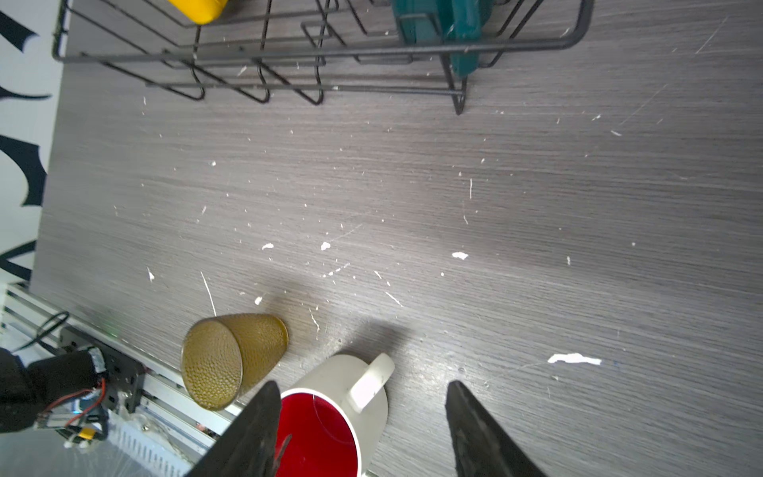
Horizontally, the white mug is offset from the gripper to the left.
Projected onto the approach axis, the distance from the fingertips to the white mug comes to 82 millimeters.
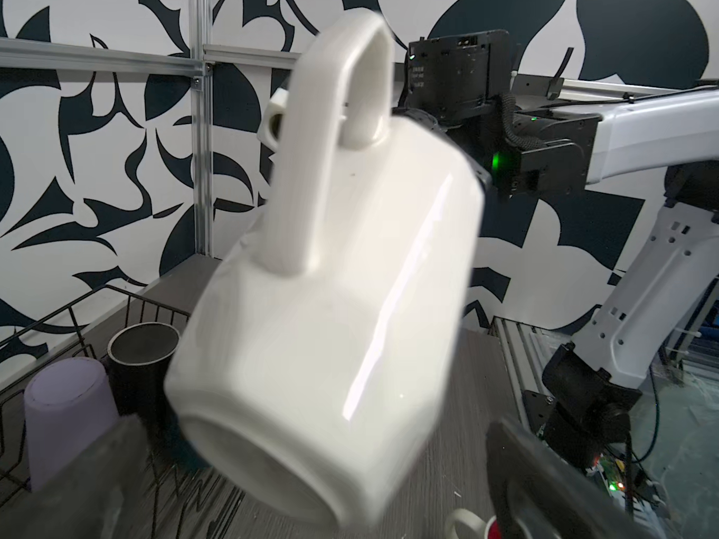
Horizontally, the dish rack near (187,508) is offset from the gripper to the left.
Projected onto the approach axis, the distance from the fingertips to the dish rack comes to 156 millimeters.
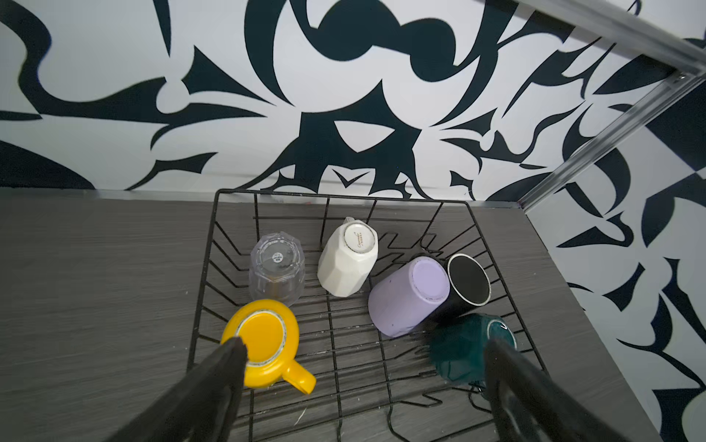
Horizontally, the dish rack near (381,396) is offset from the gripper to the right.
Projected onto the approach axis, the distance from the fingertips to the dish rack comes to 150 millimeters.
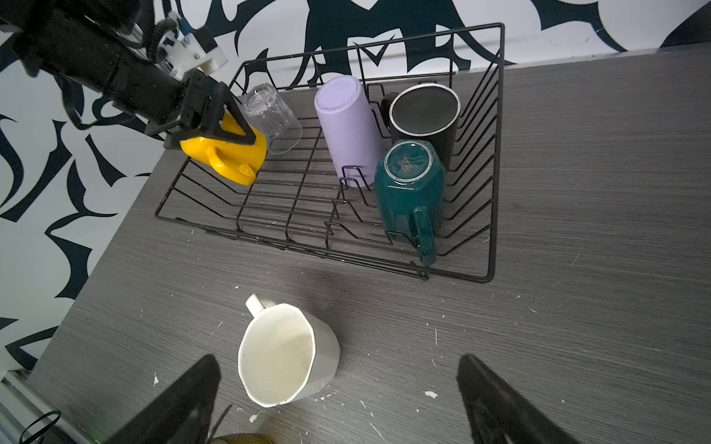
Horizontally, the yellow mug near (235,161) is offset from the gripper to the left.
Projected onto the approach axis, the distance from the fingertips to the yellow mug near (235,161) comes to 286 millimeters.
